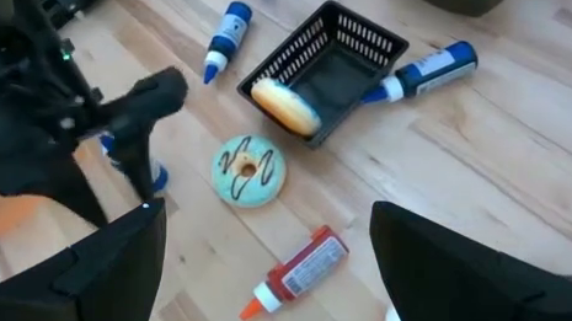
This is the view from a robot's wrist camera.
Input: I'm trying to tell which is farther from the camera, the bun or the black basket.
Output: the black basket
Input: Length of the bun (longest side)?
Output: 3.2 inches
